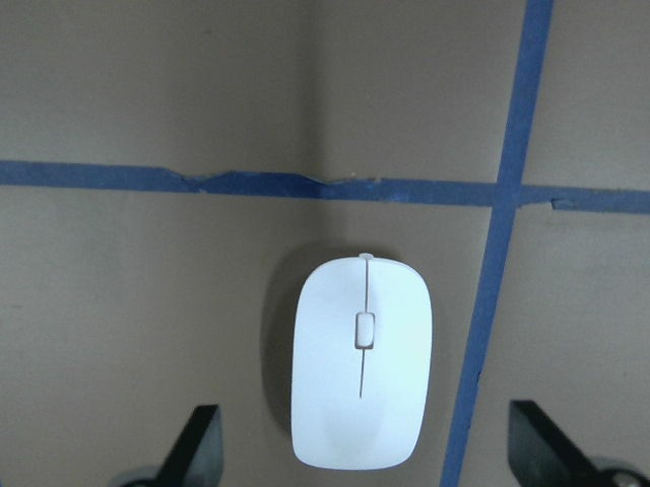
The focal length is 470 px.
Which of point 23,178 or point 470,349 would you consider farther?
point 470,349

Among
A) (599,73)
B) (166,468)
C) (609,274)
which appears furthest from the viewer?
(609,274)

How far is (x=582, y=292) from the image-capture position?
204mm

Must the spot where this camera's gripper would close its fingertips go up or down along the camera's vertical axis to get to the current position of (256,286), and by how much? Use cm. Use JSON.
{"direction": "up", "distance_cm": 4.0}

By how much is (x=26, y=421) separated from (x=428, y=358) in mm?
194

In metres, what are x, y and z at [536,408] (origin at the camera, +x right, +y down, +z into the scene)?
(0.060, 0.049, 0.138)

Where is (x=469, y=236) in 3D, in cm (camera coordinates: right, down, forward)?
(5.7, -0.1, 19.4)

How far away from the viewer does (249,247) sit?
7.63 inches

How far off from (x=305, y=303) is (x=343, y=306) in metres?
0.015

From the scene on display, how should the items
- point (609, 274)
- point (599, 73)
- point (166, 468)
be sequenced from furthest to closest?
point (609, 274) > point (599, 73) > point (166, 468)

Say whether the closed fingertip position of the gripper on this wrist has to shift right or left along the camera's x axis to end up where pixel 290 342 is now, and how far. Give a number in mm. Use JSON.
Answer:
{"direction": "left", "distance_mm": 29}

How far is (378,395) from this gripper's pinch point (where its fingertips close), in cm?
3.4

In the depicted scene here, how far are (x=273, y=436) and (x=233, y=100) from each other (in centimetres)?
15.9

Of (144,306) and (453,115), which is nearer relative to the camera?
(453,115)

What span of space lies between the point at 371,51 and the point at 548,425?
13.2cm

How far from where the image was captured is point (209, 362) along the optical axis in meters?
0.215

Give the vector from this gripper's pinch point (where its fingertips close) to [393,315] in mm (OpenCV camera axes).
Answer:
(14, -31, 25)

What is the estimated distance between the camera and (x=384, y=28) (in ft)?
0.540

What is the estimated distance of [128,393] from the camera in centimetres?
22.0

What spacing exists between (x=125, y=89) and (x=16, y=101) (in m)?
0.041

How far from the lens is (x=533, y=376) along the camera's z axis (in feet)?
0.722

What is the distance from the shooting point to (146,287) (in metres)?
0.200

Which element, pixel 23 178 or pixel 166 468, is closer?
pixel 166 468

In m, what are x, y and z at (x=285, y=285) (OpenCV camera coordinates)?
(-0.019, 0.019, 0.201)

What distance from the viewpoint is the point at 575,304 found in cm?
20.6

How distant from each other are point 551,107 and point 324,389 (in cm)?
14.0

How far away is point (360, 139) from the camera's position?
17.8 centimetres
